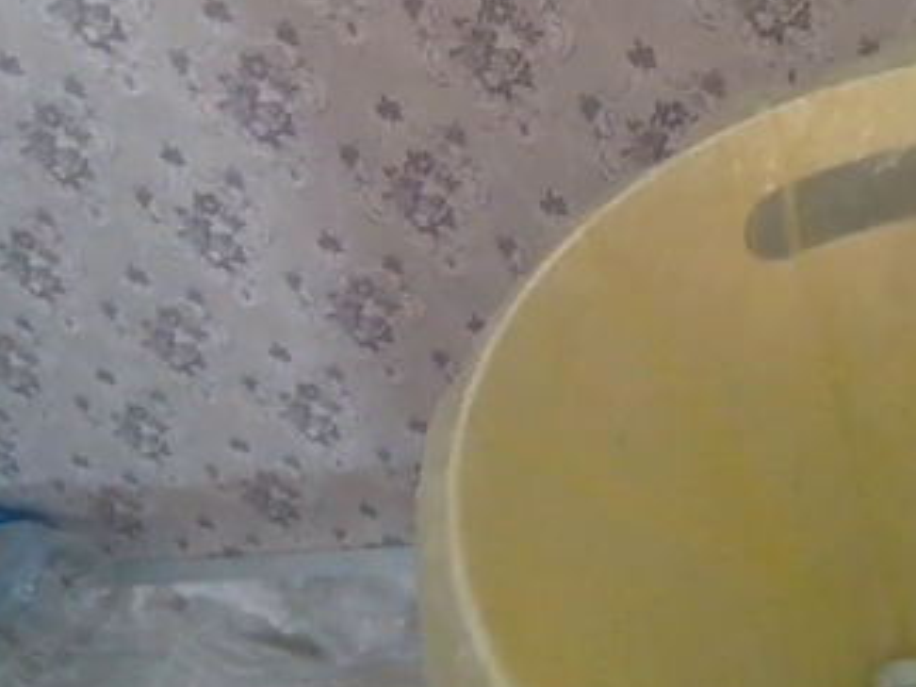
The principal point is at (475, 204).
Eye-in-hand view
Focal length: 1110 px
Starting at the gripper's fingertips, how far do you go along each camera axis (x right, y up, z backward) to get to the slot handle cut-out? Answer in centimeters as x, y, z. 13.2, 3.7, -26.7
